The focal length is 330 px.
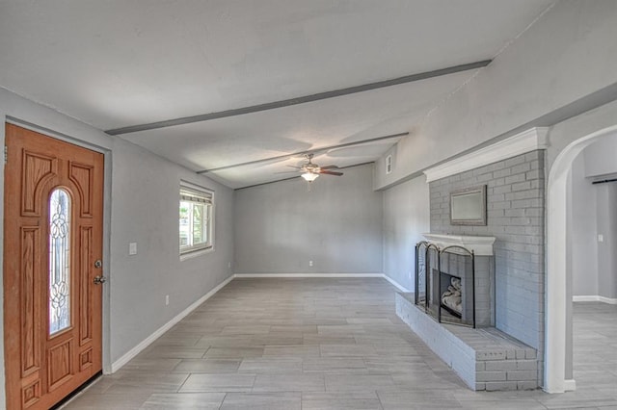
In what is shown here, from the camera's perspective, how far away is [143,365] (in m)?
3.24

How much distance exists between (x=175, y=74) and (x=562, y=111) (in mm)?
2563

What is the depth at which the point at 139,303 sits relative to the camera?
355cm

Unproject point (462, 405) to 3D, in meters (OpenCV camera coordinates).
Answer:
(1.18, 1.54, 2.53)

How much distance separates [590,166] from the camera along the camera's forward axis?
215 inches

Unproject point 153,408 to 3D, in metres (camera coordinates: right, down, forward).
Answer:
(-1.18, 1.55, 2.51)

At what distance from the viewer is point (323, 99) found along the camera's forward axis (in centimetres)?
301

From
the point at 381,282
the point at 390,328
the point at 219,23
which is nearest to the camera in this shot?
the point at 219,23

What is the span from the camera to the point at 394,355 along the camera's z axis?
3441mm

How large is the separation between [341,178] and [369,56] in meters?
6.01

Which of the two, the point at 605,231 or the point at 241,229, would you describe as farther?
the point at 241,229

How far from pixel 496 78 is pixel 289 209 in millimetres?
5916

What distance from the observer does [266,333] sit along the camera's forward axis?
413cm

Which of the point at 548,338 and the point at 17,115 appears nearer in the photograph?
the point at 17,115

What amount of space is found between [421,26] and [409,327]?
11.6ft

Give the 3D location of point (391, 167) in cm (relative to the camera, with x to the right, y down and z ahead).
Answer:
(164, -73, 648)

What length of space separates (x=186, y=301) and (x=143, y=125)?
3.01 meters

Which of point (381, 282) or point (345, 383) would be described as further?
point (381, 282)

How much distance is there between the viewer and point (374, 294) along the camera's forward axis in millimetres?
6285

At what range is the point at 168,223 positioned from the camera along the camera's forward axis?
4332 mm

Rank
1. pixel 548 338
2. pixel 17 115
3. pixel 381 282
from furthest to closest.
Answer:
pixel 381 282 → pixel 548 338 → pixel 17 115

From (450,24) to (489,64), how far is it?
1.10m

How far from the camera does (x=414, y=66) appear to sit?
8.91ft
